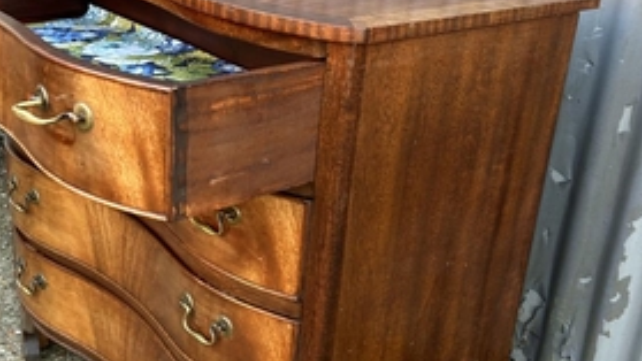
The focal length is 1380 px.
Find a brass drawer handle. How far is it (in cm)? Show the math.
Location: (47, 120)
Edge pixels: (14, 104), (93, 120)
Size in the image = √((93 - 14)² + (120 - 104)²) = 81 px
Physical size ≈ 9.2 cm
Distance from the camera = focal length × physical size / size in the image = 1380 × 9.2 / 81 = 156.7 cm
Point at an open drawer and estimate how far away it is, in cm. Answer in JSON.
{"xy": [95, 100], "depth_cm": 156.3}
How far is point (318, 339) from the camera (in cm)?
176.5
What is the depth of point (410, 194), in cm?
178.1
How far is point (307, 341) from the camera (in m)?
1.772
